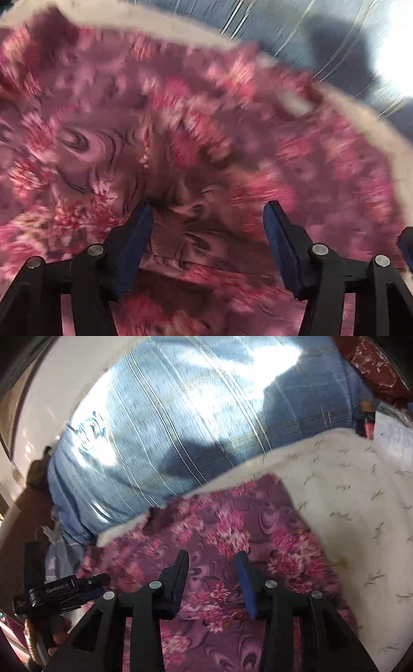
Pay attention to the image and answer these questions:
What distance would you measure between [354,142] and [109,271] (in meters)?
0.269

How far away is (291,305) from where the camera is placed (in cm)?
13.9

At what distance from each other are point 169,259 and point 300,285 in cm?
8.4

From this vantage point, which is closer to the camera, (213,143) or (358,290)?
(358,290)

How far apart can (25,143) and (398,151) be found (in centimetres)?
49.3

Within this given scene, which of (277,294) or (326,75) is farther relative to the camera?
(326,75)

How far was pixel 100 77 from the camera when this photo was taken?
0.509ft

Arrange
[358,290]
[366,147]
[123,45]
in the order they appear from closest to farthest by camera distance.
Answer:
1. [358,290]
2. [123,45]
3. [366,147]

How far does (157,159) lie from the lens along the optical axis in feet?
0.492

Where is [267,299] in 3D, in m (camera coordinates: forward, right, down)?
(0.137, 0.042, 0.094)

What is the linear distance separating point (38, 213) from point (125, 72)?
12.8 centimetres

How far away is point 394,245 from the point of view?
0.195 m

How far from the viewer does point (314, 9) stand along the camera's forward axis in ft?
0.645

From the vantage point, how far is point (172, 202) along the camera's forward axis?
0.142 metres

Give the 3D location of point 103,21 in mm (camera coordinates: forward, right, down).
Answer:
(180, -109, -149)

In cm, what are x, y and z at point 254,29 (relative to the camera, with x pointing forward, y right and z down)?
(23.2, 5.7, -16.6)

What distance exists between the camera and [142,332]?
104mm

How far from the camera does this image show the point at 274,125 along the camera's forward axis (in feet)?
0.682

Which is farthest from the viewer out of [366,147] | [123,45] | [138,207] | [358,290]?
[366,147]

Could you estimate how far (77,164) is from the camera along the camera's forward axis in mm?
126

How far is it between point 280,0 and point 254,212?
0.761 ft

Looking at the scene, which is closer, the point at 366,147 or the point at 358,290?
the point at 358,290

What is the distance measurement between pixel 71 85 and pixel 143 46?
0.066 m
